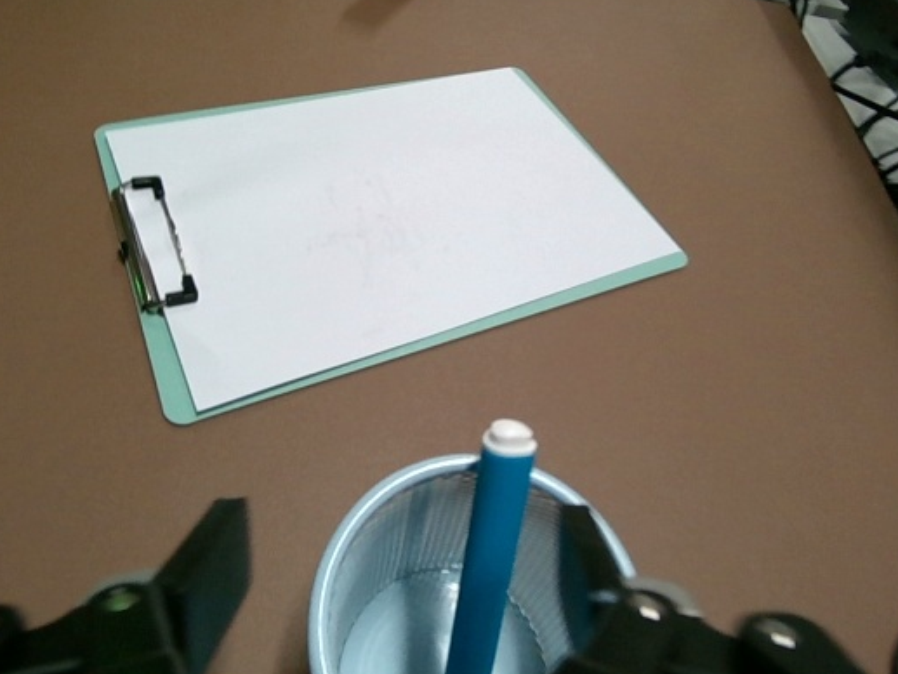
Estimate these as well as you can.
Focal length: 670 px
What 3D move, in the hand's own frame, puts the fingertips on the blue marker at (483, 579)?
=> right: 20 mm, down: 27 mm and forward: 24 mm
